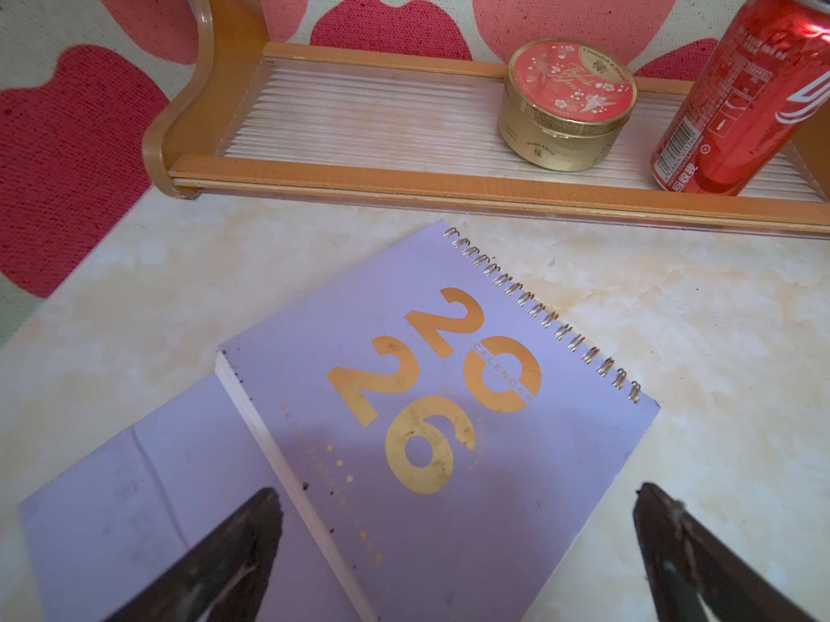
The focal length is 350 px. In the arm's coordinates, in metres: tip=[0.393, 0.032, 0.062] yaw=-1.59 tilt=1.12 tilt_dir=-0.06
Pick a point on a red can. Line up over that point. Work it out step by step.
Red can: pixel (791, 48)
Where the gripper would land: (444, 522)
Gap right in the picture ≈ 0.167 m
Gap up in the picture ≈ 0.182 m
Picture right, in the arm's axes = (cos(yaw), sin(yaw)) = (cos(-1.59), sin(-1.59)) = (-0.019, -1.000)
Picture up, in the arm's axes = (-sin(yaw), cos(yaw)) = (1.000, -0.019)
Move = gap right × picture right + gap up × picture up = 0.167 × (-0.019, -1.000) + 0.182 × (1.000, -0.019) = (0.179, -0.170) m
New position = tip + move = (0.393, 0.032) + (0.179, -0.170) = (0.572, -0.138) m
Length of the move = √(0.179² + (-0.170)²) = 0.247 m
Lined up to begin with (within 0.02 m)? 0.247 ≥ 0.02, so no
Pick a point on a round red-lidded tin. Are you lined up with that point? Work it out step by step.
Round red-lidded tin: pixel (570, 89)
Where the gripper would land: (444, 522)
Gap right in the picture ≈ 0.087 m
Gap up in the picture ≈ 0.253 m
Picture right, in the arm's axes = (cos(yaw), sin(yaw)) = (cos(-1.59), sin(-1.59)) = (-0.019, -1.000)
Picture up, in the arm's axes = (-sin(yaw), cos(yaw)) = (1.000, -0.019)
Move = gap right × picture right + gap up × picture up = 0.087 × (-0.019, -1.000) + 0.253 × (1.000, -0.019) = (0.251, -0.092) m
New position = tip + move = (0.393, 0.032) + (0.251, -0.092) = (0.644, -0.060) m
Length of the move = √(0.251² + (-0.092)²) = 0.267 m
Lined up (within 0.02 m)? 0.267 ≥ 0.02, so no
